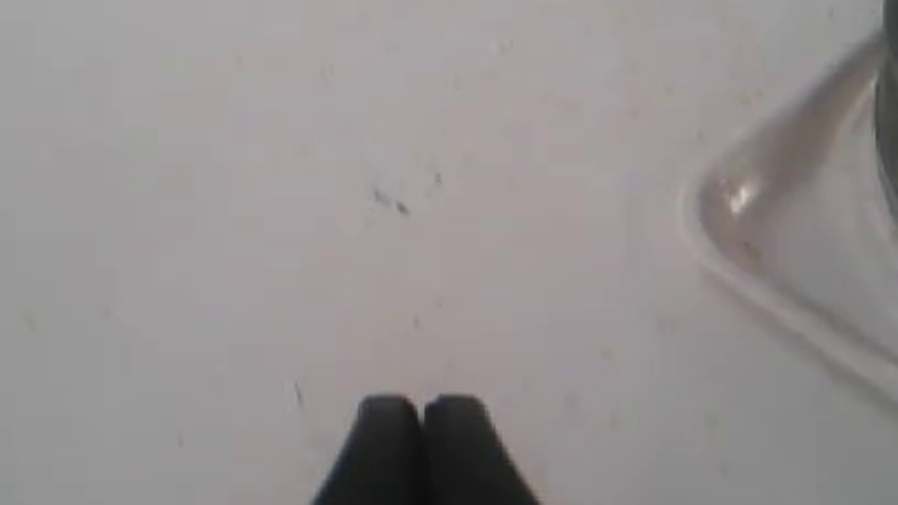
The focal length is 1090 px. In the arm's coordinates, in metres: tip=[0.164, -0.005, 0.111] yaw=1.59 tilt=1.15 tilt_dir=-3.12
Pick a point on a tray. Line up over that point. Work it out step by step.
Tray: pixel (790, 223)
Spot straight below the gripper: below the image
Error right in the image: about 0.109 m
Error up in the image: about 0.152 m
Image right, in the arm's axes = (cos(yaw), sin(yaw)) = (cos(1.59), sin(1.59)) = (-0.019, 1.000)
Image up, in the arm's axes = (-sin(yaw), cos(yaw)) = (-1.000, -0.019)
Move = error right * image right + error up * image up = 0.109 * (-0.019, 1.000) + 0.152 * (-1.000, -0.019) = (-0.154, 0.106) m
New position = tip + move = (0.164, -0.005) + (-0.154, 0.106) = (0.010, 0.101) m
Length of the move = sqrt((-0.154)^2 + 0.106^2) = 0.187 m
Lined up already (within 0.02 m)? 0.187 >= 0.02, so no
